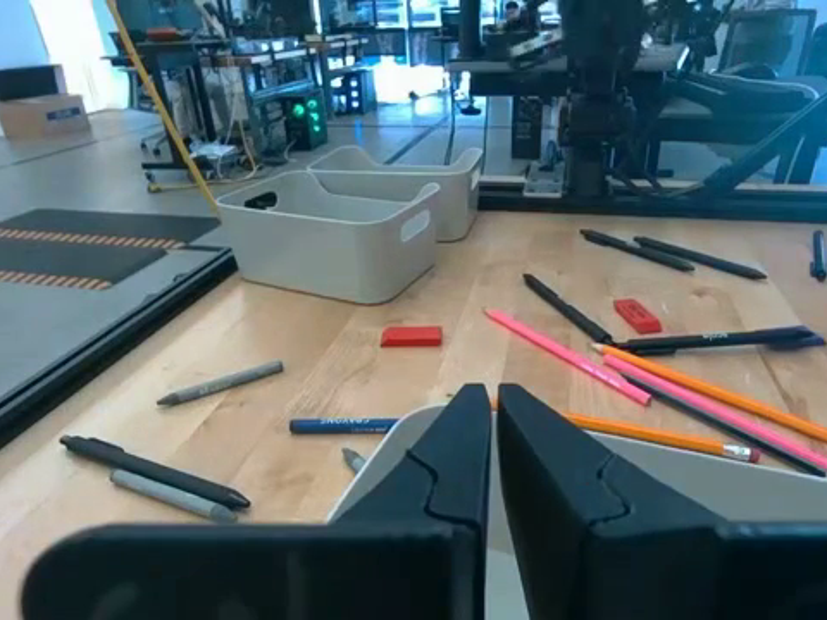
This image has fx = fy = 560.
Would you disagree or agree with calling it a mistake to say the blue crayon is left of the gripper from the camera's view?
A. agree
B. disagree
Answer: B
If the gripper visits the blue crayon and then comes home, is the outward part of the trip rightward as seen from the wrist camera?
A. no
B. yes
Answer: A
